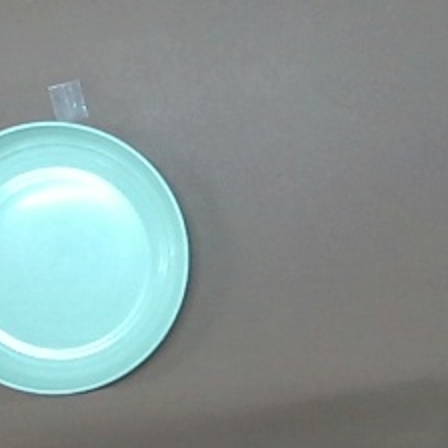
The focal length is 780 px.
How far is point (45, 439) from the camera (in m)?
0.597
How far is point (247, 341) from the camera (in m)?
0.585
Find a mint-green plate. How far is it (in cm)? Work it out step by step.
Pixel: (53, 247)
Endpoints: (54, 123), (54, 393)
Size in pixels = 393 - 123 = 270 px
True size ~ 19.8 cm
Distance from the camera = focal length * true size / size in pixels = 780 * 19.8 / 270 = 57.2 cm
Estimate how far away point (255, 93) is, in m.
0.574
